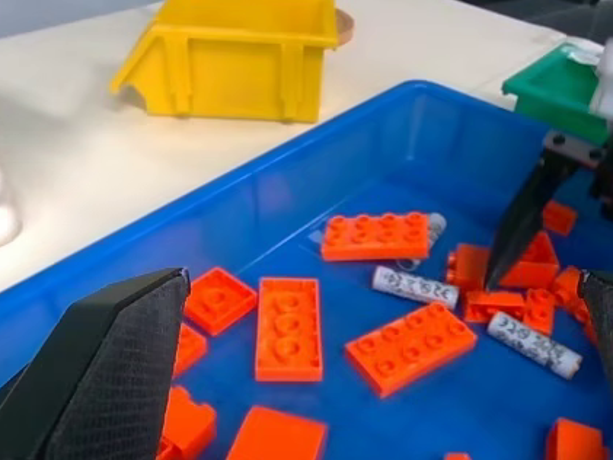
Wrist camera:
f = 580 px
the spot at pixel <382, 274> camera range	30.6 centimeters
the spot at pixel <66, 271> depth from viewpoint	23.7 centimeters
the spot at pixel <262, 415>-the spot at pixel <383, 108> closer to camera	the spot at pixel <262, 415>
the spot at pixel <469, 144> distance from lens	39.5 centimeters
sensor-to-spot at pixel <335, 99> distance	51.3 centimeters
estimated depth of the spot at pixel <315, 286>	29.8 centimeters
